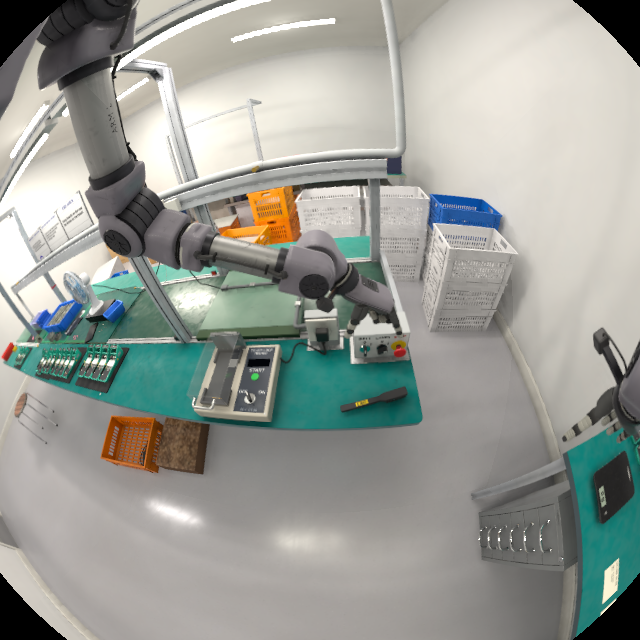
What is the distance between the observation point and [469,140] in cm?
146.6

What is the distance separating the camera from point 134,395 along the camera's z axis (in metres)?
0.67

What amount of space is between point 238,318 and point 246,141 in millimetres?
4063

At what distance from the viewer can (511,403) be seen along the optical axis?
115.8 cm

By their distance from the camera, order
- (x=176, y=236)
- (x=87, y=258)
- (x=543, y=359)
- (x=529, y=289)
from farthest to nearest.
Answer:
1. (x=87, y=258)
2. (x=529, y=289)
3. (x=543, y=359)
4. (x=176, y=236)

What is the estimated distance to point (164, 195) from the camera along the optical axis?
0.78m

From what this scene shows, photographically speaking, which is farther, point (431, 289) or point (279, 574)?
point (431, 289)

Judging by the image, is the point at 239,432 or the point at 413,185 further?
the point at 413,185

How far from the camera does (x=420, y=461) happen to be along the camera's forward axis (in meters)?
1.06

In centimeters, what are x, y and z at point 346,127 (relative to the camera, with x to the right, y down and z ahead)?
(43.4, -315.3, 315.0)

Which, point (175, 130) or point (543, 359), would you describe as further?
point (543, 359)

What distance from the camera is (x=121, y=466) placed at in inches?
43.43

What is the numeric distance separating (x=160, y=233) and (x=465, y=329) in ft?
6.13

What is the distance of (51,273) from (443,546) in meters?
5.59

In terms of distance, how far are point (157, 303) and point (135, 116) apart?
5.28 m

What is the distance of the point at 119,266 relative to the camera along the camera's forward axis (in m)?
3.17

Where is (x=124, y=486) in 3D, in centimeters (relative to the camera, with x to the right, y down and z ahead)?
(-131.2, 111.7, 100.0)

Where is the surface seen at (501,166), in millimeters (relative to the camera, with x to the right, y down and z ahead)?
(1308, -1106, 1181)

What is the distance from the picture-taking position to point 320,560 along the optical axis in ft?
2.50

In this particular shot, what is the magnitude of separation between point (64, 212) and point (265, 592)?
7.482ft

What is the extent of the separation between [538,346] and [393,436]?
3.555 feet

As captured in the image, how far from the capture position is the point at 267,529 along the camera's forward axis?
2.929 feet

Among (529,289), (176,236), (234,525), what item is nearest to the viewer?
(176,236)
